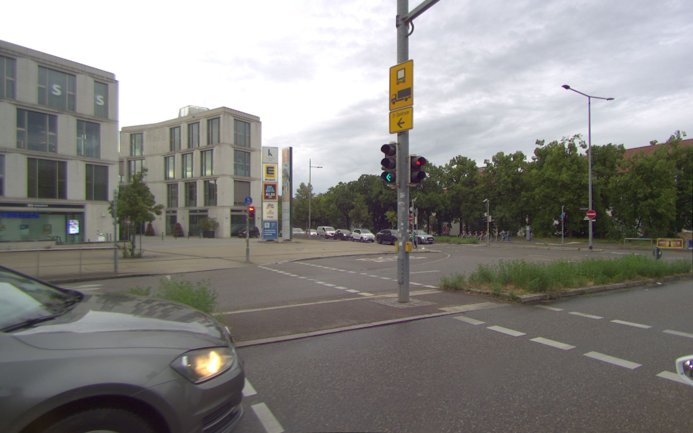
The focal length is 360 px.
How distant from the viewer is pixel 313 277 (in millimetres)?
11760

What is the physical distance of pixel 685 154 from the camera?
42187 millimetres

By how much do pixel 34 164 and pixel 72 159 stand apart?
276 centimetres

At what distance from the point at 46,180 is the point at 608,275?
149 ft

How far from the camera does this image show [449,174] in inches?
2771

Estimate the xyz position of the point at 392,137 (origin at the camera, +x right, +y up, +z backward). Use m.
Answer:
(0.92, 1.64, -7.46)

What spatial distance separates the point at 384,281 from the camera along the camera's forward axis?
10.4 meters

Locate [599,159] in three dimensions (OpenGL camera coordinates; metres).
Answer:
(35.69, 8.17, -50.67)

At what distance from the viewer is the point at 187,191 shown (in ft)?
165

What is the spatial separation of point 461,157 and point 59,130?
2476 inches

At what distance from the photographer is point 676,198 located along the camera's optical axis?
4481 cm

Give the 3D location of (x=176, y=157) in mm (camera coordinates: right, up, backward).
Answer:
(-24670, 8535, -50829)

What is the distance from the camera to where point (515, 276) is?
27.6ft

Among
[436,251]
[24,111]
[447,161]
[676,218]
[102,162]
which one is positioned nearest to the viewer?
[436,251]

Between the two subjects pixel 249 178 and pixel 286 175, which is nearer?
pixel 286 175

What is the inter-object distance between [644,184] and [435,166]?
89.8 ft

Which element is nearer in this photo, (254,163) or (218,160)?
(218,160)

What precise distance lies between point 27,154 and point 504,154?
2179 inches

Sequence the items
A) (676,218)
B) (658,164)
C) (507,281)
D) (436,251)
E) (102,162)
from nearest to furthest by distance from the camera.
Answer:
(507,281) < (436,251) < (102,162) < (658,164) < (676,218)

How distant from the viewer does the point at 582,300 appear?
7.57m

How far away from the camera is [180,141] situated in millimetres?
50483

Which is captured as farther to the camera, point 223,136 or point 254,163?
point 254,163

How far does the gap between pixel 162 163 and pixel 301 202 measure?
2211 cm
